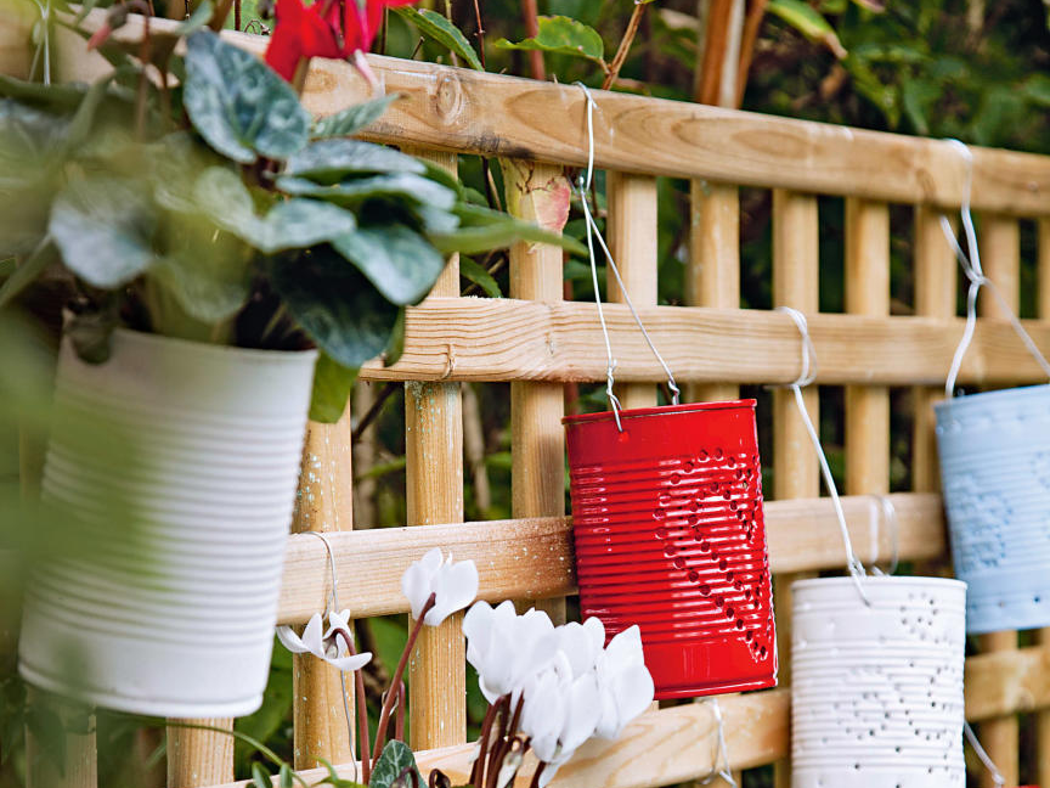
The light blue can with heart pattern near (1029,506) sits 43 inches from the camera.
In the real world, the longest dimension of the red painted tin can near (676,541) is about 4 inches.
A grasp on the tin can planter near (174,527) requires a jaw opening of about 3 inches.
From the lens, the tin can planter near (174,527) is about 30 inches away.
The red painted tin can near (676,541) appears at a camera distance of 37 inches.
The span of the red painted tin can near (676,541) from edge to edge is 3 inches.
